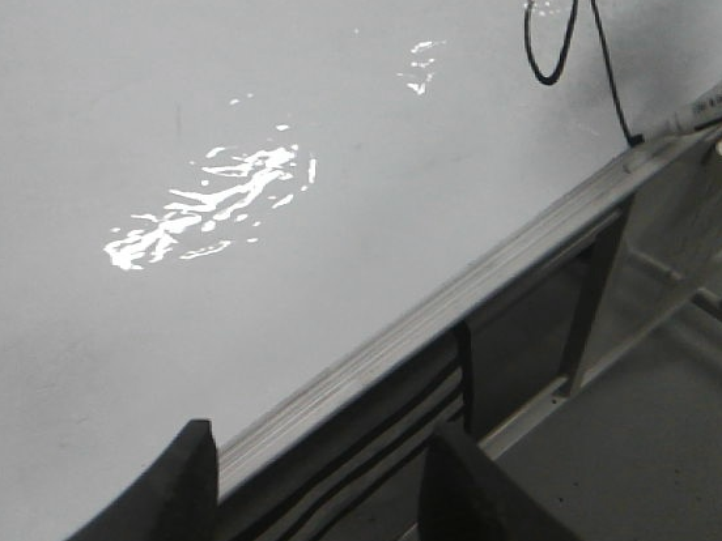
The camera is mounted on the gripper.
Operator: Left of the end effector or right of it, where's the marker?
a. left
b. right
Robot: b
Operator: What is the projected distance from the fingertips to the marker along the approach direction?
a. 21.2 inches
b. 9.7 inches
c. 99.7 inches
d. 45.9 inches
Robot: b
